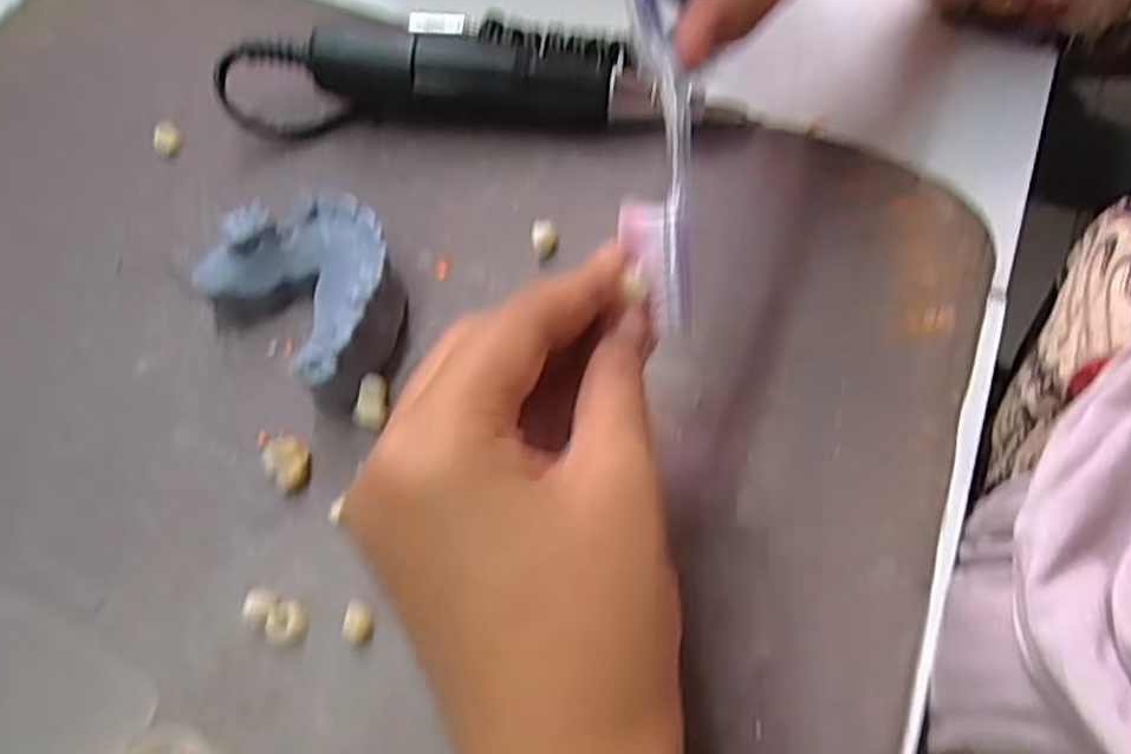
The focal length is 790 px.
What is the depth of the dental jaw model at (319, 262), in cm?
25.4
